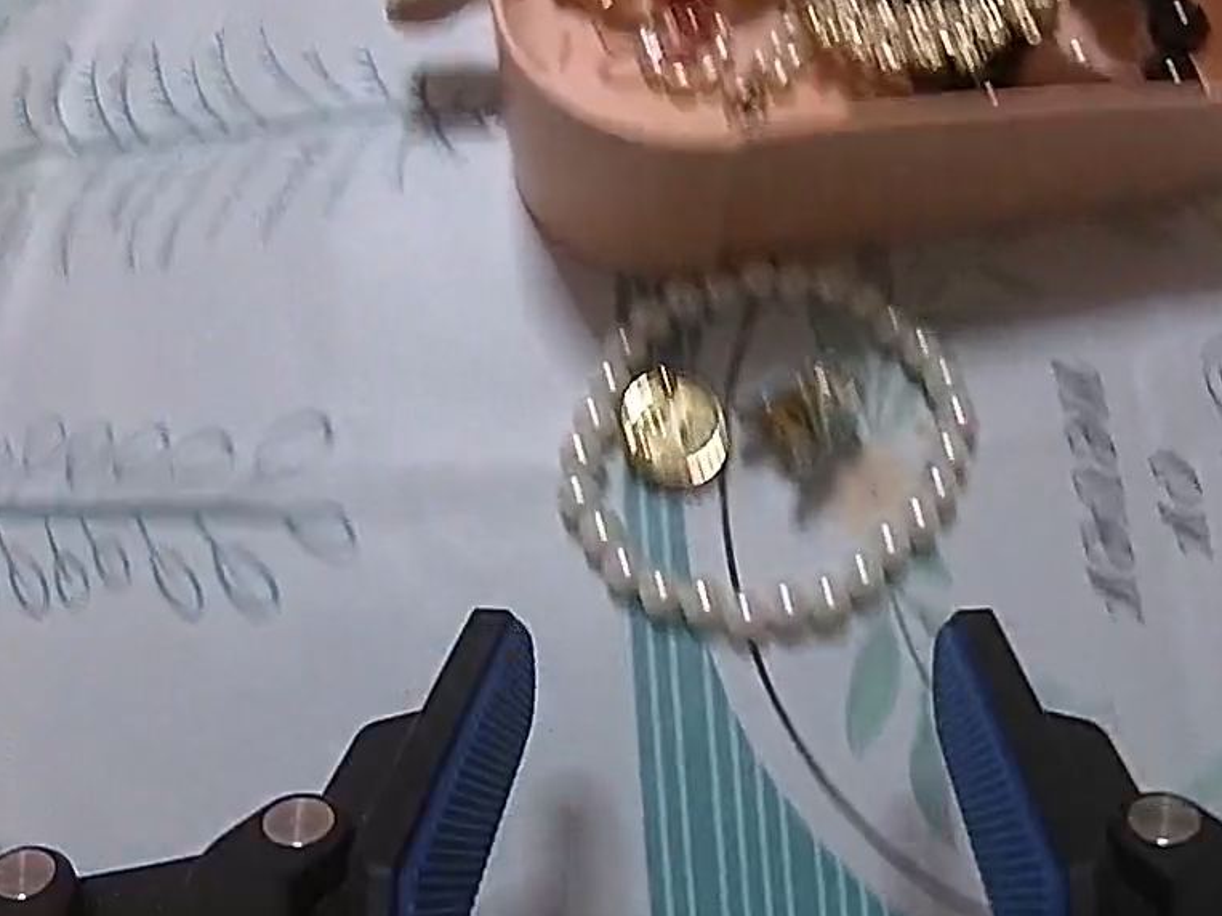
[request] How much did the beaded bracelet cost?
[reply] The photo can't show what the bracelet cost.
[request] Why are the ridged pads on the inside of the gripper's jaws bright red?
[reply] The ridged pads aren't red; they're blue.
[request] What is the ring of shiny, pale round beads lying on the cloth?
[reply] A pearl-like beaded bracelet.
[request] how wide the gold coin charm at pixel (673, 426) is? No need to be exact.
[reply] Around 2 cm.
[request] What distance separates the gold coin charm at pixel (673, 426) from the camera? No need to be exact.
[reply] Around 18 cm.
